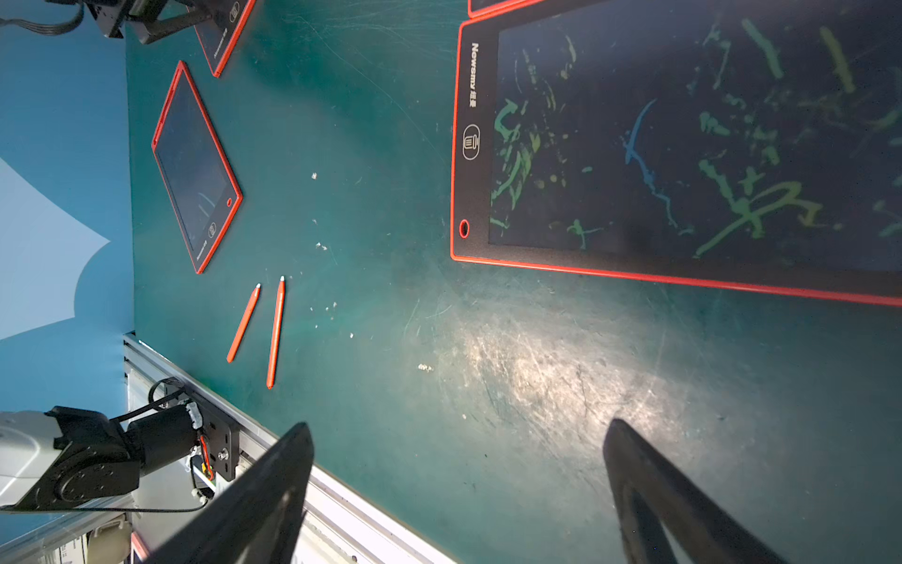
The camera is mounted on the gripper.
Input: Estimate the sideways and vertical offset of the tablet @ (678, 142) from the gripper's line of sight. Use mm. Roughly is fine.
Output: 105mm right, then 69mm up.
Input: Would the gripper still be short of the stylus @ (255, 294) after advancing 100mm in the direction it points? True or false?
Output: True.
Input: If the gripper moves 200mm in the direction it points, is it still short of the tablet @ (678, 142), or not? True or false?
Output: False.
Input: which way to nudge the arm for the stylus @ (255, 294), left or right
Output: Left.
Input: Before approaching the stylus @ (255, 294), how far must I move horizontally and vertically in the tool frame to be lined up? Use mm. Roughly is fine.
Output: 224mm left, then 94mm down.
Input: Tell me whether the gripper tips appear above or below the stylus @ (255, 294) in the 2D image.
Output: Below.
